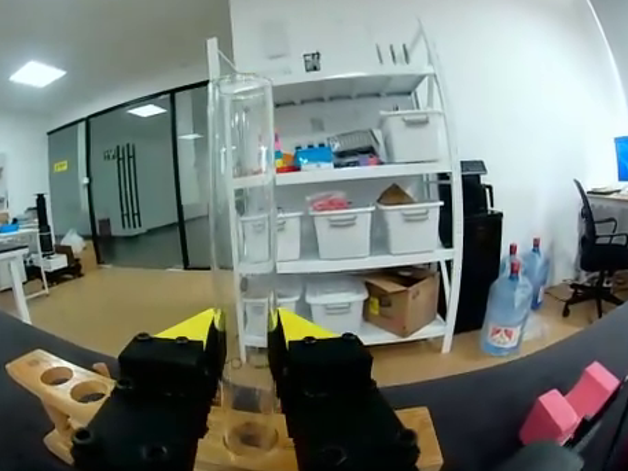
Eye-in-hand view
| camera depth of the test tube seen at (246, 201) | 4 in |
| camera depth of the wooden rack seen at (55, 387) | 4 in |
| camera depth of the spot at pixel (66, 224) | 129 in |
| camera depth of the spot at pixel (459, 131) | 67 in |
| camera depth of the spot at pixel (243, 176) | 4 in |
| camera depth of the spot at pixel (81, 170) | 123 in |
